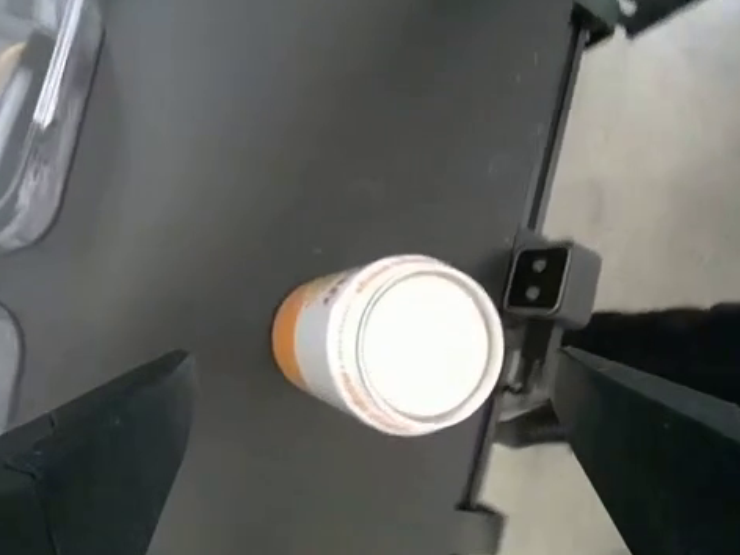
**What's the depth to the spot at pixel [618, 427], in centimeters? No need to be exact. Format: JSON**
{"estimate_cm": 8}

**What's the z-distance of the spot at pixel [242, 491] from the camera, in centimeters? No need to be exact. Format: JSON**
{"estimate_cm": 27}

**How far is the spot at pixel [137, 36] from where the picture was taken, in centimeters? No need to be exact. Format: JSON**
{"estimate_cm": 25}

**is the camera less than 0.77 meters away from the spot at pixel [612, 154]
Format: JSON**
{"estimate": false}

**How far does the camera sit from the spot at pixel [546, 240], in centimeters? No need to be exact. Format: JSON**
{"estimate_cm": 32}

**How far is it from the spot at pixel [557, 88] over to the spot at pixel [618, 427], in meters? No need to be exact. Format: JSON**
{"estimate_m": 0.33}

